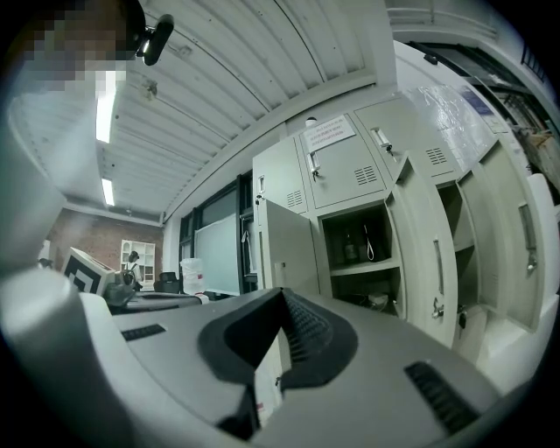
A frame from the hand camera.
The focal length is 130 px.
Operator: Is point column 200, row 295 nearer than 1.1 metres to the camera or not?
Robot: No
Operator: What's the distance from my viewpoint to point column 260, row 171?
Robot: 0.71 metres.
Operator: distance camera point column 224, row 227
Robot: That's 2.18 metres.
Operator: I need to know if point column 170, row 176 is closer than 1.1 metres to the camera.
Robot: No
Operator: What's the distance from my viewpoint to point column 292, row 177?
Robot: Estimated at 0.58 metres.
Operator: Q: distance between point column 248, row 218 and point column 200, row 295?
Robot: It's about 1.19 metres.
Operator: Is point column 248, row 218 nearer the camera than point column 310, row 204, or is it the reverse?
Robot: Going with point column 310, row 204.
